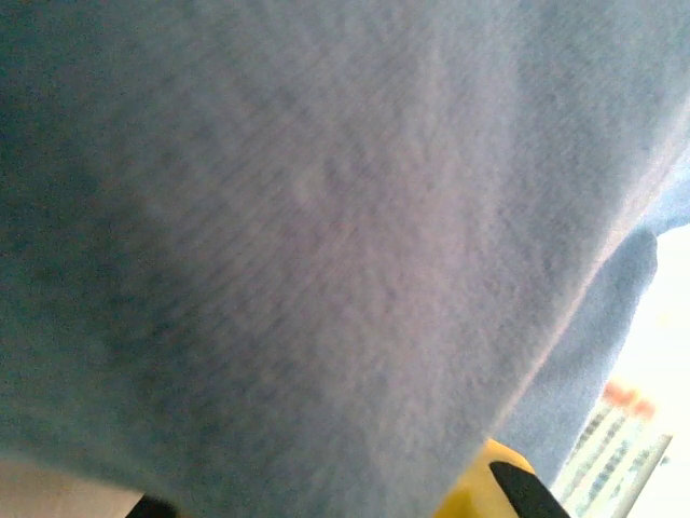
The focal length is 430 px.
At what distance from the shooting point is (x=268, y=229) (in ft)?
0.203

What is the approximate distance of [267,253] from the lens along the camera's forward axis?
62mm

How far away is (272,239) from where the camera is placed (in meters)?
0.062

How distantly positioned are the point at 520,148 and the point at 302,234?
0.054 m

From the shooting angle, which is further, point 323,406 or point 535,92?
point 535,92

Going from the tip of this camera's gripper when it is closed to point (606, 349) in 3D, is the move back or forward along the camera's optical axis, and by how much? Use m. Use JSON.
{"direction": "forward", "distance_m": 0.060}

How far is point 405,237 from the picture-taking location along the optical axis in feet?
0.245

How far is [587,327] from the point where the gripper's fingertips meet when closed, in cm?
10.3

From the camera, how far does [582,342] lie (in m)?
0.148

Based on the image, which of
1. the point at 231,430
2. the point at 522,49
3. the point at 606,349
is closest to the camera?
the point at 231,430

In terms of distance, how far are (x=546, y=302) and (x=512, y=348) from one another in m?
0.014

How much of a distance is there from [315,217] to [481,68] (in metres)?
0.047

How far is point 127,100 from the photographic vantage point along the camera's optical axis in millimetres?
53

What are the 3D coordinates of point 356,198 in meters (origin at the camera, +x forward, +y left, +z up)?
(0.069, -0.003, 0.010)

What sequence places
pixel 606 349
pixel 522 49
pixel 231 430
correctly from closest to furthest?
1. pixel 231 430
2. pixel 522 49
3. pixel 606 349

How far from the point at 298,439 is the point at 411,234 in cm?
3.9

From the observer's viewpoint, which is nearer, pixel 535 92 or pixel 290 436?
pixel 290 436

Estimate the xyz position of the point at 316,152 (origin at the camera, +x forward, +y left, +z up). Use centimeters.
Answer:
(6.6, 0.4, 1.7)

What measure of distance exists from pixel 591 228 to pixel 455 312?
4.4 cm

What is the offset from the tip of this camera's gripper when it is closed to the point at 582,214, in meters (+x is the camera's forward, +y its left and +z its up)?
(0.005, -0.056, 0.045)

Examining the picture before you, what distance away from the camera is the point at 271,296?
6.2 cm

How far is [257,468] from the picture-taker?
63 mm

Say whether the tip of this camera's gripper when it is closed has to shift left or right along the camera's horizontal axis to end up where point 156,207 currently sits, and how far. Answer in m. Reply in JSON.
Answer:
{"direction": "left", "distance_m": 0.025}

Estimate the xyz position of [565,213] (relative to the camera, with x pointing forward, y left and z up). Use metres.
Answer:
(0.097, -0.052, 0.011)

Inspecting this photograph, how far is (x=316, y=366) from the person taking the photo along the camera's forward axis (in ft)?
0.213

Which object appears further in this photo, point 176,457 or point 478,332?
point 478,332
